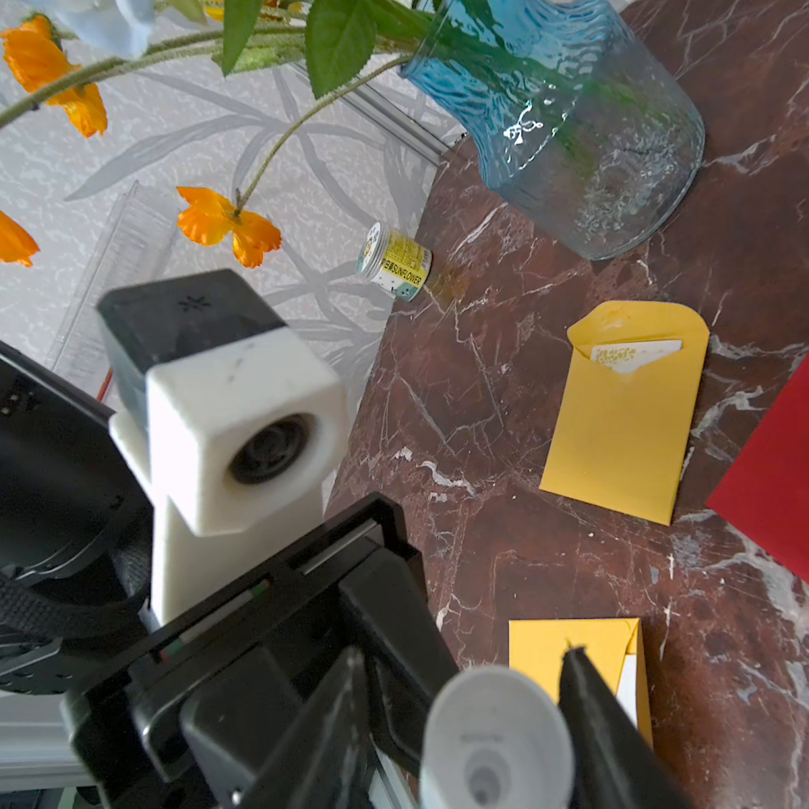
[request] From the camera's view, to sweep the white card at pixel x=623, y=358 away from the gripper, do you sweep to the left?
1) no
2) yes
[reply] 1
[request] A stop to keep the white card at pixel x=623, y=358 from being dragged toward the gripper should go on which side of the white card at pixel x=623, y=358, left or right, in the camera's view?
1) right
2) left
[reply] 2
